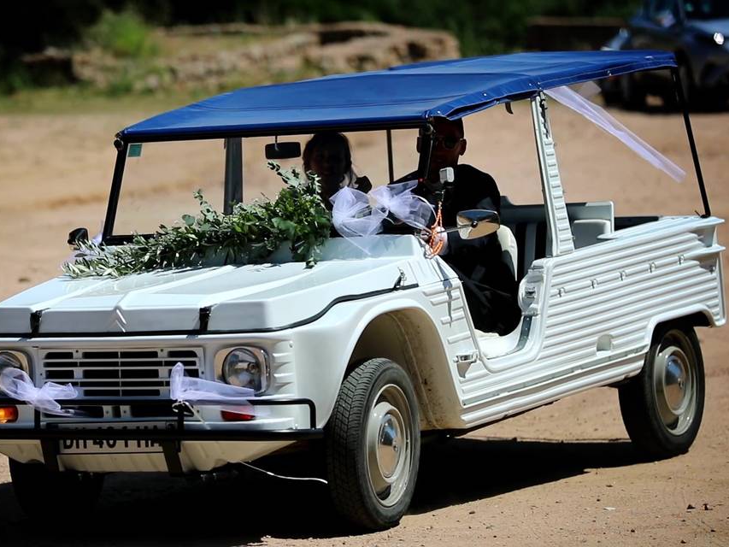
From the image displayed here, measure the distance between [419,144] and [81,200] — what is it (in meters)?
22.2

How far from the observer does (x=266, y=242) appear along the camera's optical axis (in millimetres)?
12959

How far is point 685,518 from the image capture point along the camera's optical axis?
12991mm

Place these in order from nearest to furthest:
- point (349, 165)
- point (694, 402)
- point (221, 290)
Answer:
point (221, 290) → point (349, 165) → point (694, 402)

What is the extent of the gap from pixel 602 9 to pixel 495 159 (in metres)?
44.2

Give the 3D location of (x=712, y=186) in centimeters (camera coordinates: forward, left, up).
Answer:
(3311, -380, 95)

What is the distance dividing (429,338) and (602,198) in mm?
18510

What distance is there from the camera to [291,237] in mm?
12842

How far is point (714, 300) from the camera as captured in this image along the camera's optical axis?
16.6 m

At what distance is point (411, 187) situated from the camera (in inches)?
517

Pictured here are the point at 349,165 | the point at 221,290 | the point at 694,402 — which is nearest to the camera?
the point at 221,290

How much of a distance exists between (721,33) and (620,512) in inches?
1002

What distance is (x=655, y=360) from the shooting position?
1591 centimetres

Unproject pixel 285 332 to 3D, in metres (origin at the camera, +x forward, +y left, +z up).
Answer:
(11.09, 0.29, -0.22)

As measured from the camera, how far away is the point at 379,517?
39.6ft

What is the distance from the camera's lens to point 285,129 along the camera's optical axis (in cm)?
1331

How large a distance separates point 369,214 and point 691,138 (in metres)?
4.25

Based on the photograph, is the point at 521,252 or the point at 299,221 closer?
the point at 299,221

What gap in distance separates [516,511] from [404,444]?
3.26 ft

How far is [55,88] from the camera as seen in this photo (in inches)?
1926

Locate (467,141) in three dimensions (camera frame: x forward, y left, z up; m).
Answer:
(14.95, -0.51, 0.65)

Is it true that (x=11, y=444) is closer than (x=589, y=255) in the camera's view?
Yes

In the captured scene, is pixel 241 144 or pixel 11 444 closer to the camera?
pixel 11 444
